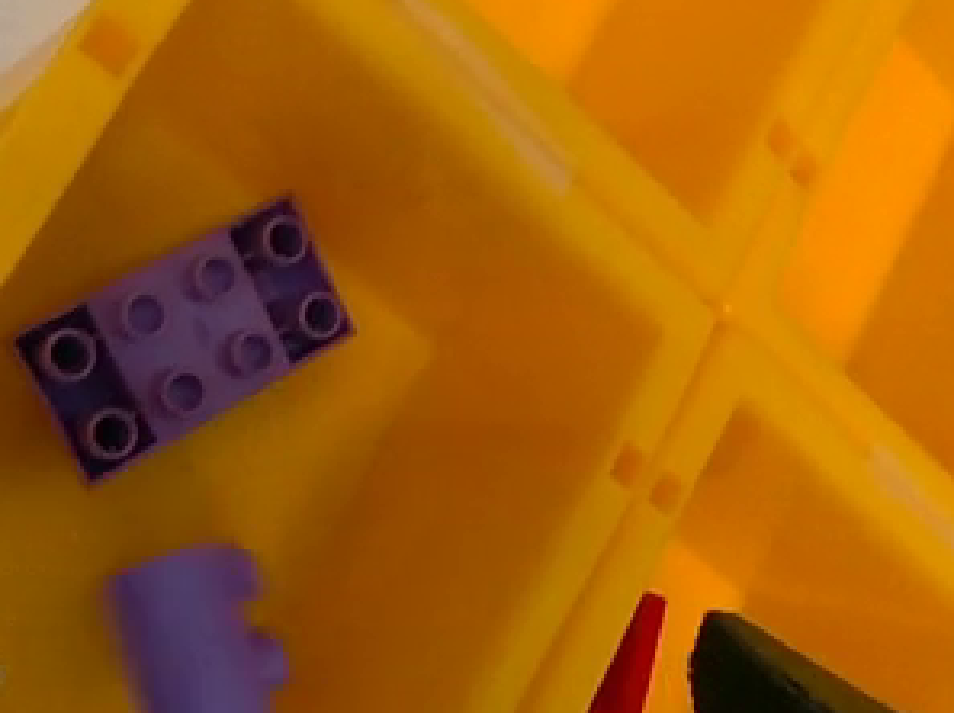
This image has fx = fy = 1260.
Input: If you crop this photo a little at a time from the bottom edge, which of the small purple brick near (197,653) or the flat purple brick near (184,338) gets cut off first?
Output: the small purple brick
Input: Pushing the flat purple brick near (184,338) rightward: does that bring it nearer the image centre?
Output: yes
